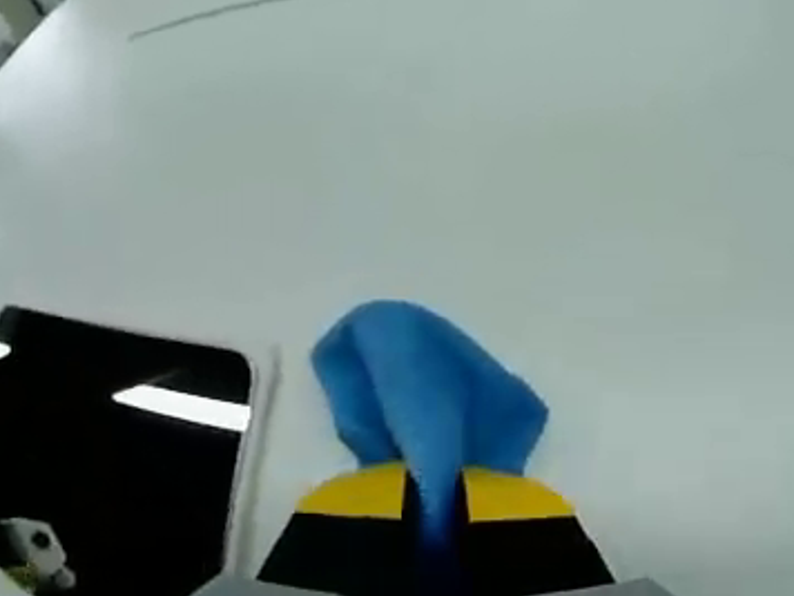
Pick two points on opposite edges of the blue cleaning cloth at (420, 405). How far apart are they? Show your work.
Real span ~ 4.4 cm
Opposite edges: (361, 461), (481, 348)
Span in the image = sqrt((481 - 361)**2 + (461 - 348)**2) = 165 px
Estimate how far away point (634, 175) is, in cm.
20.9
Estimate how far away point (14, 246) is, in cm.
26.8
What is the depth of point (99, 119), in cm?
32.9
